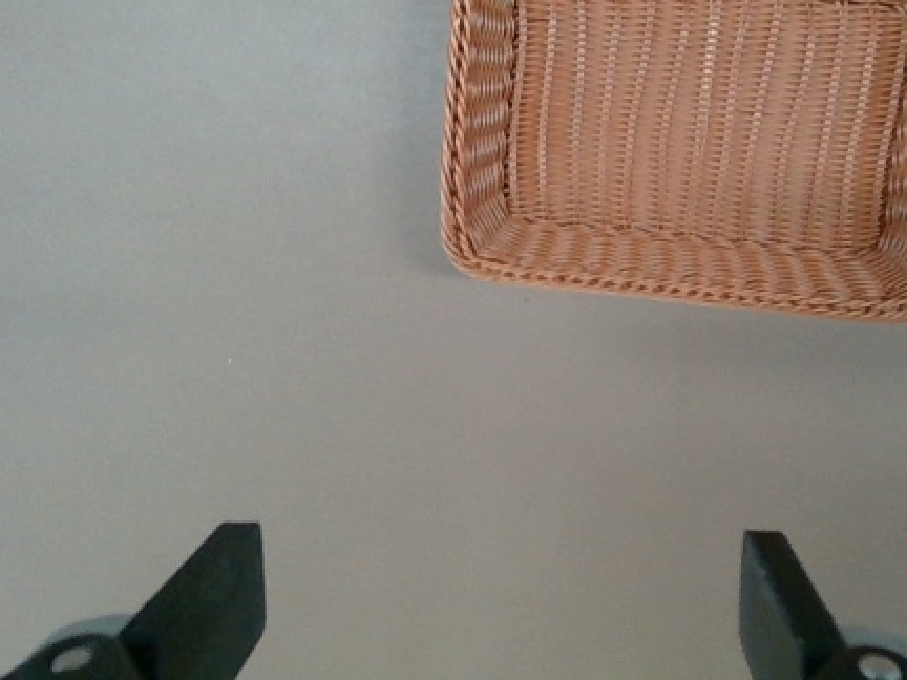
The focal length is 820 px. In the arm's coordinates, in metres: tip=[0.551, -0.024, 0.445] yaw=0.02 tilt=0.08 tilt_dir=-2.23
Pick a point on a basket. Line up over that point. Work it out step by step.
Basket: pixel (473, 72)
Spot straight below the gripper: (567, 274)
Error right in the image ≈ -0.058 m
Error up in the image ≈ 0.135 m
Image right, in the arm's axes = (cos(yaw), sin(yaw)) = (cos(0.02), sin(0.02)) = (1.000, 0.020)
Image up, in the arm's axes = (-sin(yaw), cos(yaw)) = (-0.020, 1.000)
Move = error right · image right + error up · image up = -0.058 · (1.000, 0.020) + 0.135 · (-0.020, 1.000) = (-0.061, 0.134) m
New position = tip + move = (0.551, -0.024) + (-0.061, 0.134) = (0.490, 0.110) m
Length of the move = √((-0.061)² + 0.134²) = 0.147 m
Lined up to begin with (within 0.02 m)? 0.147 ≥ 0.02, so no
